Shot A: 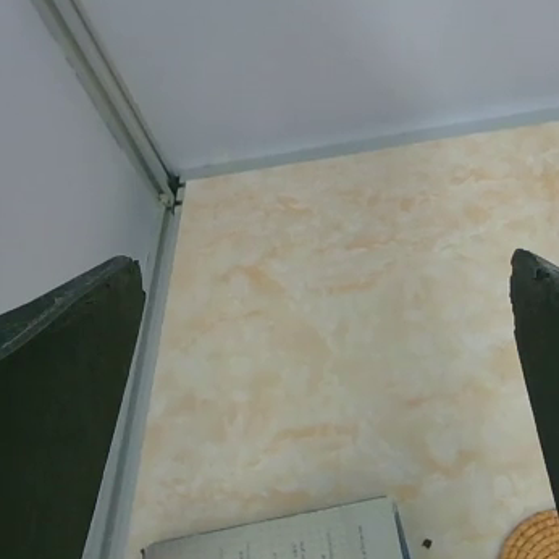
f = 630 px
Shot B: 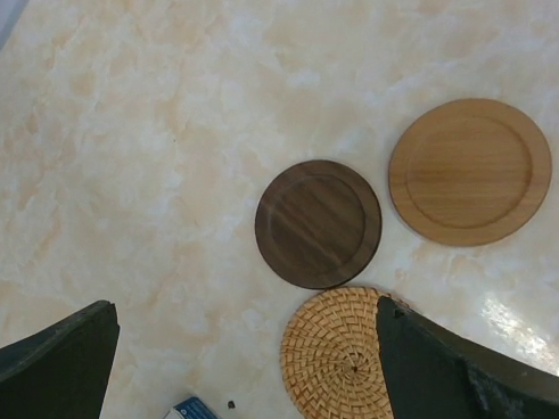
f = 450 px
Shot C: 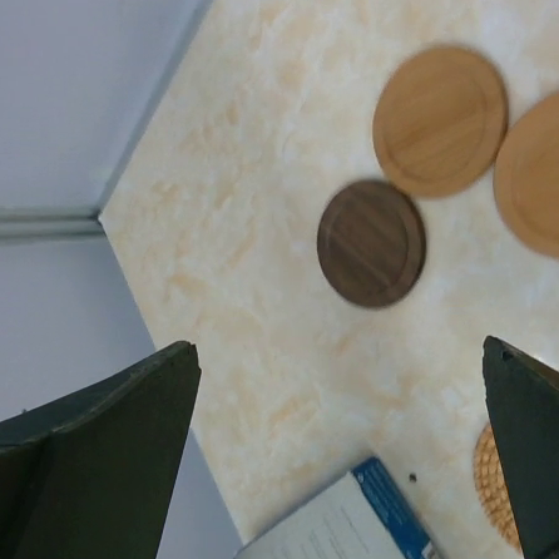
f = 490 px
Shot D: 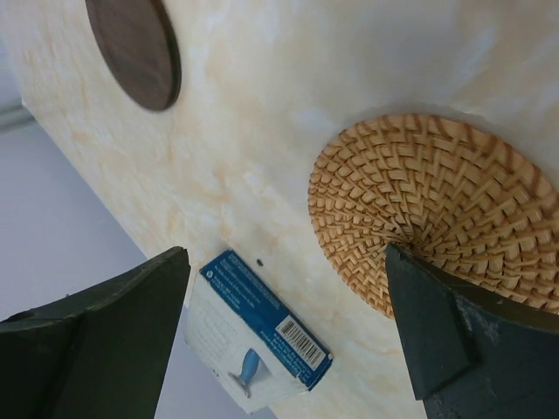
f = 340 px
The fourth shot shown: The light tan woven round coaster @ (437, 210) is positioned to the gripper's right.
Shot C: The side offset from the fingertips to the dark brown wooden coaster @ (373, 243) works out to 0.024 m to the right.
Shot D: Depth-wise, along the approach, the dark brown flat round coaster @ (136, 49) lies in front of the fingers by 0.126 m.
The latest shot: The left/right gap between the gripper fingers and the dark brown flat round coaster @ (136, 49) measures 0.093 m to the left.
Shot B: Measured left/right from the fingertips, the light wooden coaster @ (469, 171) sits 0.138 m to the right.
